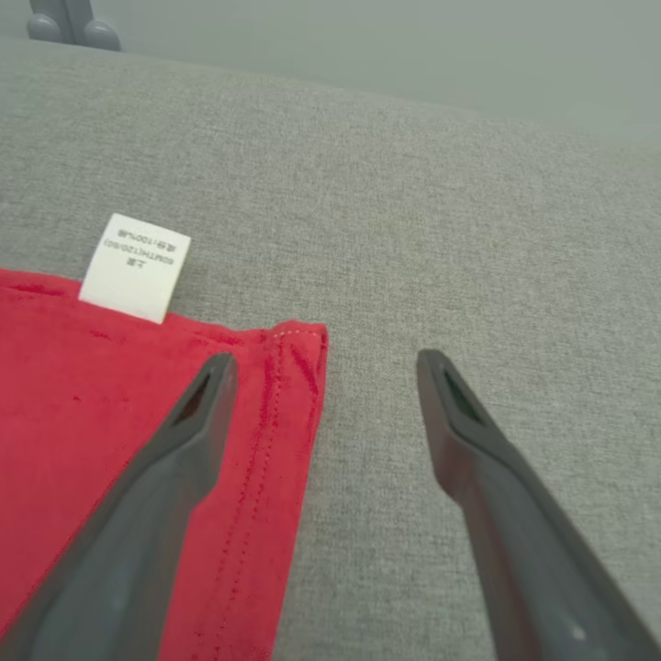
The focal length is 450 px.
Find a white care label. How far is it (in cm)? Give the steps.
Pixel: (134, 267)
Opposite edges: (120, 311), (149, 223)
Size in the image = sqrt((149 - 120)^2 + (311 - 223)^2) = 93 px
True size: about 3.0 cm
Distance = focal length * true size / size in the image = 450 * 3.0 / 93 = 14.5 cm
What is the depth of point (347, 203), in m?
0.20
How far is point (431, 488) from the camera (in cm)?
14.1
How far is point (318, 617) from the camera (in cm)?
11.9
